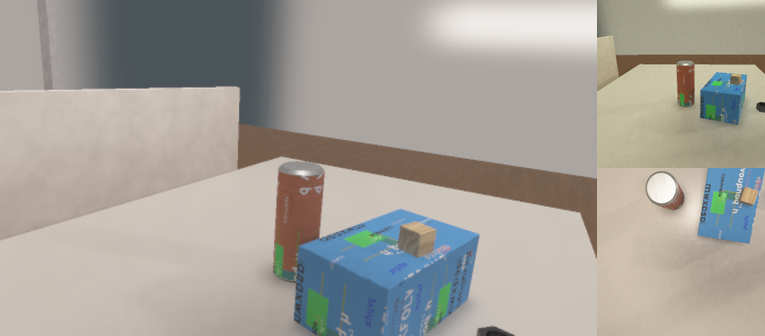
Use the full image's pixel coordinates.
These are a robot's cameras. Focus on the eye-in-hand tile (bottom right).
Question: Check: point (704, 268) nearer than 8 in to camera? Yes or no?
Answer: No

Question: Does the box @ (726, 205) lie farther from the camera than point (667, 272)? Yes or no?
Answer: No

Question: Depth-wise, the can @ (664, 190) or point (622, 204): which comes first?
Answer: The can @ (664, 190)

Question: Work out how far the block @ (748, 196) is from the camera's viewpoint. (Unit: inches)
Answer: 12.1 in

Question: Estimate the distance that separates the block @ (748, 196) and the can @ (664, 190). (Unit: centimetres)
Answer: 13.9 cm

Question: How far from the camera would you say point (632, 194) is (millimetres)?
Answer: 429 mm

